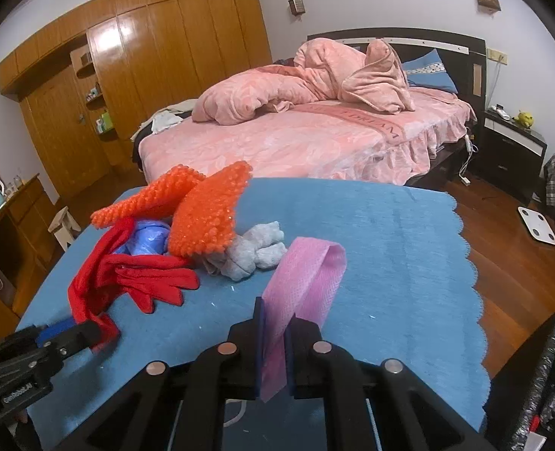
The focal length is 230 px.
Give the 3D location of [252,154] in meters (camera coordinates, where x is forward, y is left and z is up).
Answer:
(0.555, 0.060, 0.177)

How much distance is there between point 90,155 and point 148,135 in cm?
210.2

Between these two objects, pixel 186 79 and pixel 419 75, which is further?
pixel 186 79

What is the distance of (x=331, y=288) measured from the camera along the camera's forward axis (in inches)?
4.86

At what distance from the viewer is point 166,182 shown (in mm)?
196

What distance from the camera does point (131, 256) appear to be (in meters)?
0.18

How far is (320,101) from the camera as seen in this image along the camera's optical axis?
977 mm

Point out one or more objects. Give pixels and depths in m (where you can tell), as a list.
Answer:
- orange mat (205, 220): 0.150 m
- pink face mask (303, 277): 0.102 m
- black-lined bin (541, 383)

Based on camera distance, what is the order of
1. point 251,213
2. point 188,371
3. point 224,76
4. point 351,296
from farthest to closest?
point 224,76, point 251,213, point 351,296, point 188,371

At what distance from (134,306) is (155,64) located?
3.04 meters

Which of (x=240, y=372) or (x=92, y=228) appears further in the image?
(x=92, y=228)

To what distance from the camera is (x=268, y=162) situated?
51.1 centimetres

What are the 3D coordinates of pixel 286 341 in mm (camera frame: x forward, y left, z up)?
(84, -4, -46)

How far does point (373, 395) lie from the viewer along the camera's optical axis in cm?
5.8

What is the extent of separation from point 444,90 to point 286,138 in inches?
55.93

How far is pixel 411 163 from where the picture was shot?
0.72 m

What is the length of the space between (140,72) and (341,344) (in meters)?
3.12

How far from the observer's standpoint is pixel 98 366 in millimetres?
134
